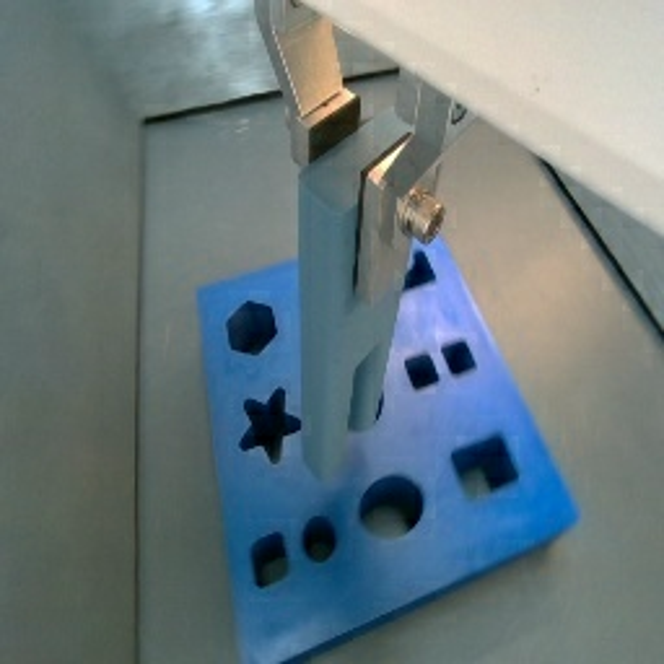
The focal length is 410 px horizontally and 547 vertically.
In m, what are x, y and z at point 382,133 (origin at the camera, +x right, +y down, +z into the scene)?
(0.020, -0.051, 0.137)

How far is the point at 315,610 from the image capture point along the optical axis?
0.24 metres

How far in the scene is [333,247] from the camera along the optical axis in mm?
131

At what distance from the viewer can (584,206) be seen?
1.516 ft

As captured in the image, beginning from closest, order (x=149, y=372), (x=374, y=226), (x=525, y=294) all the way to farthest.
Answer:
(x=374, y=226) < (x=149, y=372) < (x=525, y=294)

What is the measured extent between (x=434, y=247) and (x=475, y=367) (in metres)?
0.10

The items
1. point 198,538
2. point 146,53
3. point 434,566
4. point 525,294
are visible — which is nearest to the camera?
point 434,566

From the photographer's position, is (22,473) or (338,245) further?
(22,473)

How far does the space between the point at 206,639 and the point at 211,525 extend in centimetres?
6.0

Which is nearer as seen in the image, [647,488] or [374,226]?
[374,226]

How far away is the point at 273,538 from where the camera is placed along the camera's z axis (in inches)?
10.64

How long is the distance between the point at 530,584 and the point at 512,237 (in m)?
0.28

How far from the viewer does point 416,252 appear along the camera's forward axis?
0.38 metres

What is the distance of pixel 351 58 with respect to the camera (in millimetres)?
583

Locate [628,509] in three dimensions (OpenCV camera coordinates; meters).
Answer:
(0.241, 0.104, 0.319)

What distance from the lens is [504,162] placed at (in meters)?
0.51

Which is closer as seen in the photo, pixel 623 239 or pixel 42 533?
pixel 42 533

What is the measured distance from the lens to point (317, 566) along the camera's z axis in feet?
0.84

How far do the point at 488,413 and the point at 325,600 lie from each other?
0.15 meters

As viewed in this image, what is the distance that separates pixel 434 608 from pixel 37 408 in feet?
1.00

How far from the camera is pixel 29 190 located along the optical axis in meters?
0.36

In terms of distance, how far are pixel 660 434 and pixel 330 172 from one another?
37.6cm

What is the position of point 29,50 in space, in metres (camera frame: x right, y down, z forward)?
(-0.314, -0.228, 0.430)
